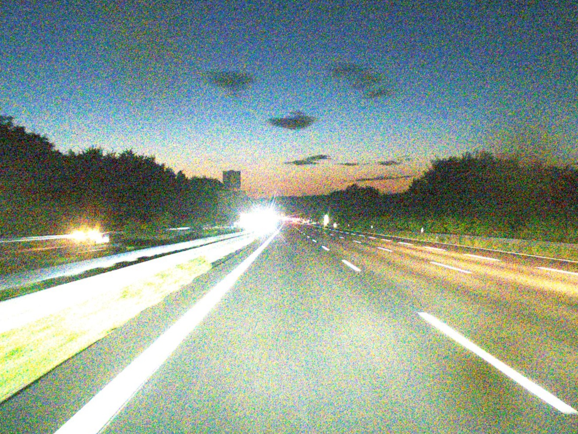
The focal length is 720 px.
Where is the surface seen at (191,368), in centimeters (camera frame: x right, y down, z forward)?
(-103, 153, 761)

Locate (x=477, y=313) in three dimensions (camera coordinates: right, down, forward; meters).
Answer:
(3.32, 1.63, 12.63)

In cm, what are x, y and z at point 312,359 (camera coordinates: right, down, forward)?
(27, 155, 823)

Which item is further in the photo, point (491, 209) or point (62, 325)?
point (491, 209)

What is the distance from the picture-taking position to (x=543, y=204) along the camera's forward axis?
50.4m

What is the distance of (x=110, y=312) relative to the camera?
10682mm

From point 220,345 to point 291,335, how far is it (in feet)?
3.89

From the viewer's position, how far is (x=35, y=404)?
6.11m

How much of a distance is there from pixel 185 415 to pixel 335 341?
400 centimetres

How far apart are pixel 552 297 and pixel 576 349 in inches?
268

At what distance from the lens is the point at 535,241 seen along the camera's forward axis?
43184 mm

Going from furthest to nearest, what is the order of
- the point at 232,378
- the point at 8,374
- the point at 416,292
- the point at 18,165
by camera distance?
the point at 18,165 → the point at 416,292 → the point at 232,378 → the point at 8,374

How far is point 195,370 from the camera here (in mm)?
7489

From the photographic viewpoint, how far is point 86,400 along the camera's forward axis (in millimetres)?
6174

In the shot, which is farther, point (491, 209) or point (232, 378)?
point (491, 209)

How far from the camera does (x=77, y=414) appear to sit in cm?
572

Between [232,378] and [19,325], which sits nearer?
[232,378]

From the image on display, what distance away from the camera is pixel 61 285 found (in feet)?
34.1

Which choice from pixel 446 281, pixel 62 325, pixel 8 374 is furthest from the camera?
pixel 446 281

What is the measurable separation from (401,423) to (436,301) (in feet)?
30.9

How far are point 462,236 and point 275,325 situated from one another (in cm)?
5170

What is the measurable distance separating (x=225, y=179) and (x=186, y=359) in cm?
4931

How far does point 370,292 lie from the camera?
53.5 ft
